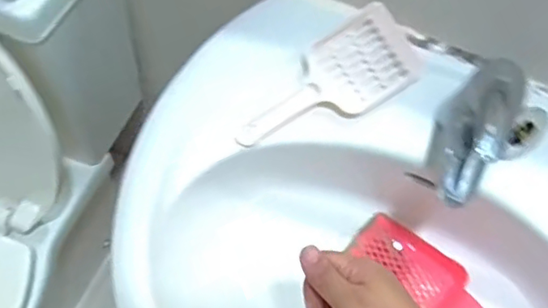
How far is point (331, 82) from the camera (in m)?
0.55
